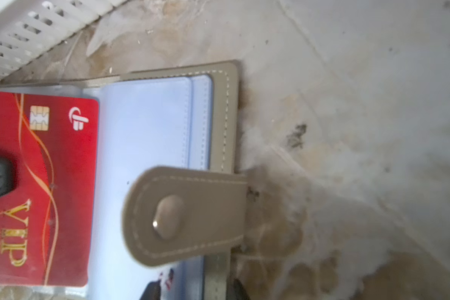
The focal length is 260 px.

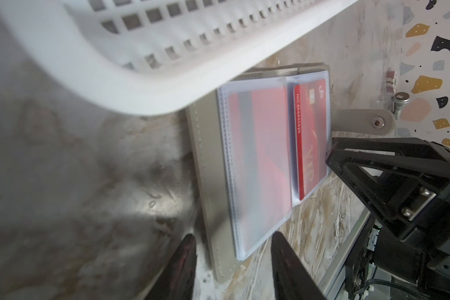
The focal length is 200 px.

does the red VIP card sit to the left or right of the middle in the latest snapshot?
Right.
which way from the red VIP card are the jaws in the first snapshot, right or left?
Right.
